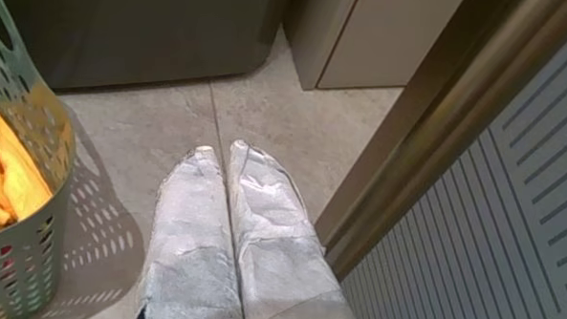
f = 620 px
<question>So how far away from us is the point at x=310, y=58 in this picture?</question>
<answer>Roughly 35.8 inches from the viewpoint.</answer>
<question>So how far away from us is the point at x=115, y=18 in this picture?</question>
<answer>Roughly 29.0 inches from the viewpoint.</answer>
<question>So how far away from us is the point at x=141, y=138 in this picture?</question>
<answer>Roughly 32.9 inches from the viewpoint.</answer>
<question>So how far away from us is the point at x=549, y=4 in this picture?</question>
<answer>Roughly 13.0 inches from the viewpoint.</answer>
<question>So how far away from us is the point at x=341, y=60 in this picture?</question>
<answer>Roughly 35.4 inches from the viewpoint.</answer>
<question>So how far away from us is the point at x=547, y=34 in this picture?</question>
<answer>Roughly 13.7 inches from the viewpoint.</answer>
